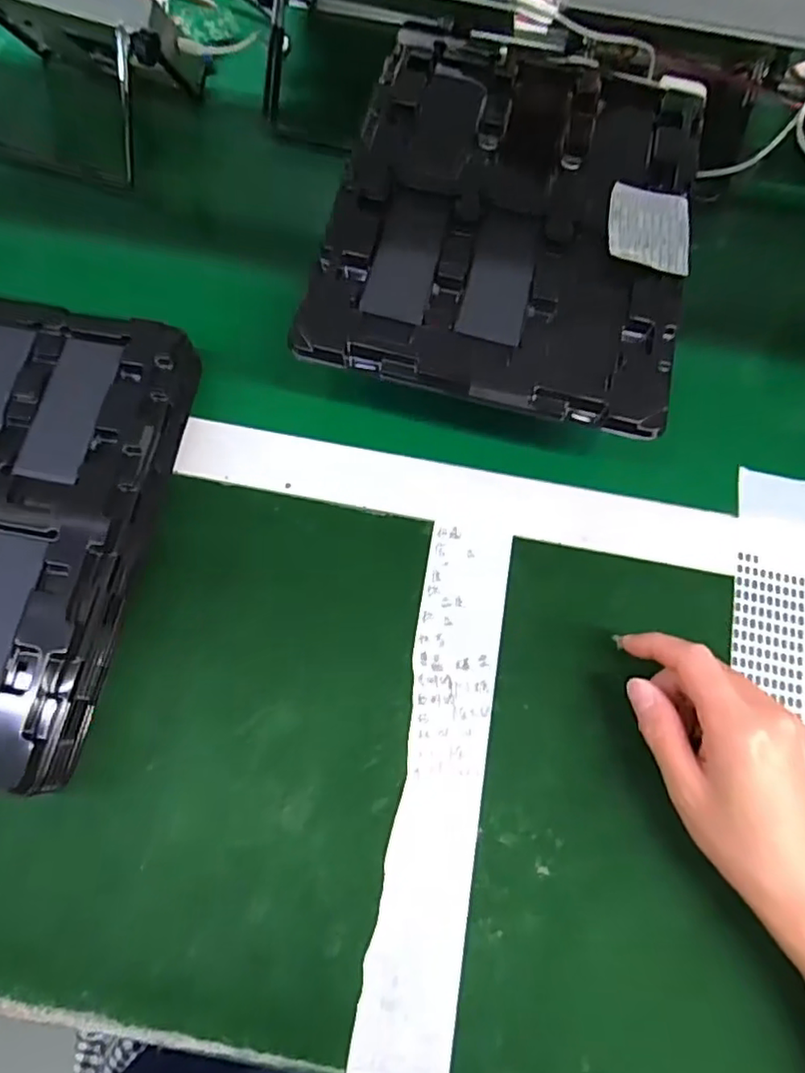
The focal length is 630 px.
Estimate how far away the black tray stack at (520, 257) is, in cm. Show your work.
Endpoints: (343, 177), (690, 260)
True size ≈ 22.7 cm
Size in the image = √((690 - 343)² + (260 - 177)²) = 357 px
Distance from the camera = focal length × true size / size in the image = 630 × 22.7 / 357 = 40.1 cm
